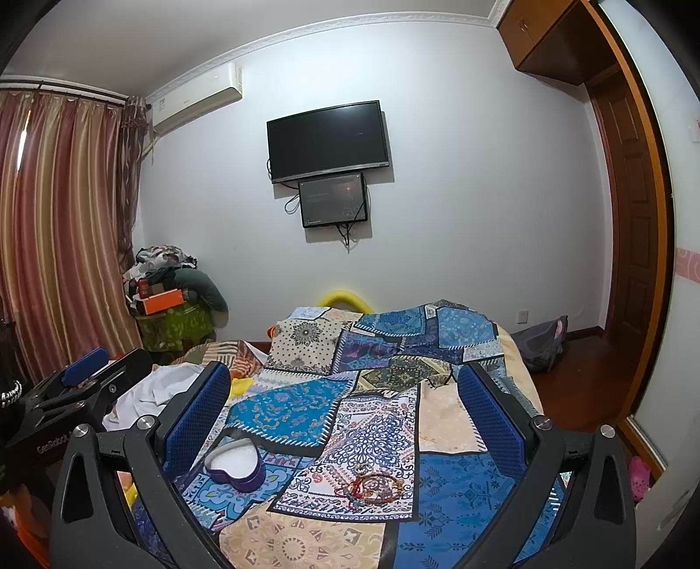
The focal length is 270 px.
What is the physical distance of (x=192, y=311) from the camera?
1.673 meters

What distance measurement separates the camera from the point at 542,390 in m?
1.151

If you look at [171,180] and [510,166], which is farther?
[171,180]

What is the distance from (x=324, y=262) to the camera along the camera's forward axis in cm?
170.9

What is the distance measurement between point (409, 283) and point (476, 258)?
0.457 meters

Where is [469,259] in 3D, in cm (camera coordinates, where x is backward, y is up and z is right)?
(-154.2, 18.8, 79.5)

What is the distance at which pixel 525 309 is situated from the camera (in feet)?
5.055

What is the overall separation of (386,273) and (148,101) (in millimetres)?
2671

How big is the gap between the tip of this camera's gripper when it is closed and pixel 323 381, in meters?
0.564

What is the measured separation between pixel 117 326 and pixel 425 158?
2.331 meters

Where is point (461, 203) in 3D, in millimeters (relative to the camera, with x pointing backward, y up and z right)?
(-1469, 523, 729)

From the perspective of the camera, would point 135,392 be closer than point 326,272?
Yes

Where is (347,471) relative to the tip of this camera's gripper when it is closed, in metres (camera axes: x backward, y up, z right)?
(-0.183, -0.214, 0.008)

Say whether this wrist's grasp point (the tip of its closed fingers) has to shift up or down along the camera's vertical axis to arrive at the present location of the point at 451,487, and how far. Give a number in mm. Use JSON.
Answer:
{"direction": "down", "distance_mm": 209}

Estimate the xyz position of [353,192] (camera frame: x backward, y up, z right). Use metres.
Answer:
(-1.496, 0.562, 0.073)

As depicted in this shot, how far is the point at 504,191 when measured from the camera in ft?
4.569

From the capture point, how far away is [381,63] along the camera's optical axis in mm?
1310

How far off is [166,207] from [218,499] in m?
2.204

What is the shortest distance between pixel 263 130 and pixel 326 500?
6.336 ft

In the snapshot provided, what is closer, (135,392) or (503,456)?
(503,456)

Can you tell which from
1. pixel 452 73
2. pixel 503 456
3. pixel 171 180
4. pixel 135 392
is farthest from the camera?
pixel 171 180

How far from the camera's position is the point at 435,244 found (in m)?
1.559

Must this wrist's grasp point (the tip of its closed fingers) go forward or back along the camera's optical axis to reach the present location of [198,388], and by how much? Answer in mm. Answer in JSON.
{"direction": "back", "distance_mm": 42}

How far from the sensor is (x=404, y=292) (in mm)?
1667

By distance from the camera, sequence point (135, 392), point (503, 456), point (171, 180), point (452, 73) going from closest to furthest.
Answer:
point (503, 456) → point (135, 392) → point (452, 73) → point (171, 180)

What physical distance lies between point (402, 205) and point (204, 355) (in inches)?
54.45

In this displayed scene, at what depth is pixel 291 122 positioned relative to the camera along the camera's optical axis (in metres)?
1.453
